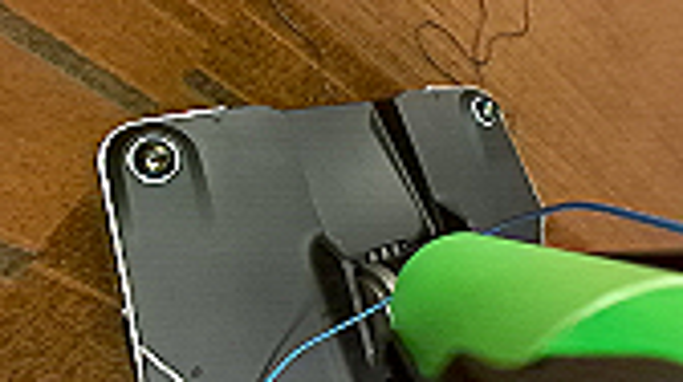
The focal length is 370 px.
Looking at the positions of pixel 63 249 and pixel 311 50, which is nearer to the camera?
pixel 63 249

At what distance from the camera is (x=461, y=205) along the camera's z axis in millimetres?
591

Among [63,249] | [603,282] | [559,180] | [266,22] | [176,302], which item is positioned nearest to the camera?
[603,282]

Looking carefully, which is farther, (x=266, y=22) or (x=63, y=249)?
(x=266, y=22)

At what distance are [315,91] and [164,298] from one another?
1.960ft

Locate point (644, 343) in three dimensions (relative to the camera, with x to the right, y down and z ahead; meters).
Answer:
(0.118, 0.059, 0.144)

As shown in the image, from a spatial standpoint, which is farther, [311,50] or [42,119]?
[311,50]

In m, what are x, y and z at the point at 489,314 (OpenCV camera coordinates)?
(0.049, 0.041, 0.121)

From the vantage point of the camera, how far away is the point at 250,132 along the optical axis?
0.472 meters

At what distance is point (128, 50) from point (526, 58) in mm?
1059

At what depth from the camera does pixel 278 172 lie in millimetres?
472

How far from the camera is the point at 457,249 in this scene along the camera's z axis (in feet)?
0.540

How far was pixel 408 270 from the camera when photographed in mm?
178

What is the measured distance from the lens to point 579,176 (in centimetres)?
115.4

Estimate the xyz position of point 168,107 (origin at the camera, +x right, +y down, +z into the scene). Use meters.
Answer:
(-0.334, -0.162, 0.715)

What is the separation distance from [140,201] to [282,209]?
0.158 metres

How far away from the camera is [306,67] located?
34.13 inches

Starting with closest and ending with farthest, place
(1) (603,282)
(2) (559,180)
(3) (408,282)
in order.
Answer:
(1) (603,282), (3) (408,282), (2) (559,180)

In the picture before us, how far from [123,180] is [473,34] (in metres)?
0.988

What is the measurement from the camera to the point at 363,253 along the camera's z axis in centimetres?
48.9

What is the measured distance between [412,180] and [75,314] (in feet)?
1.894

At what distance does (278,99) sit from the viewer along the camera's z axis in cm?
82.0

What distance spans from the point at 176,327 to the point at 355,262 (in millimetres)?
205
